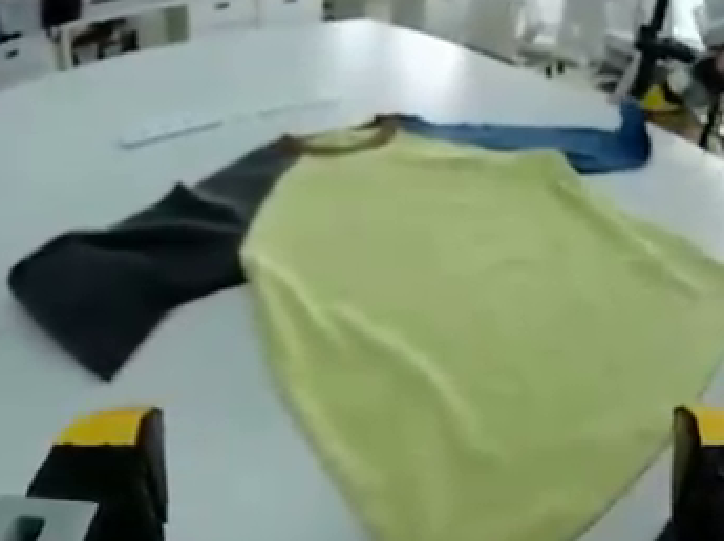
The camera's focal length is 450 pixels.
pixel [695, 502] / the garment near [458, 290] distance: 22.6cm.
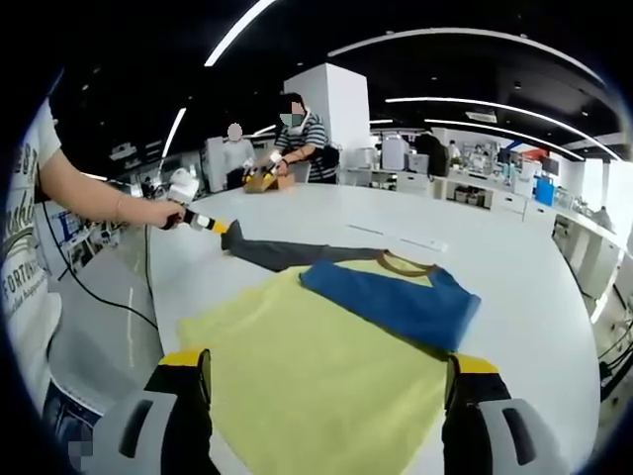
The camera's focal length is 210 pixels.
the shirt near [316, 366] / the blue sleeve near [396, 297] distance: 16.8cm.
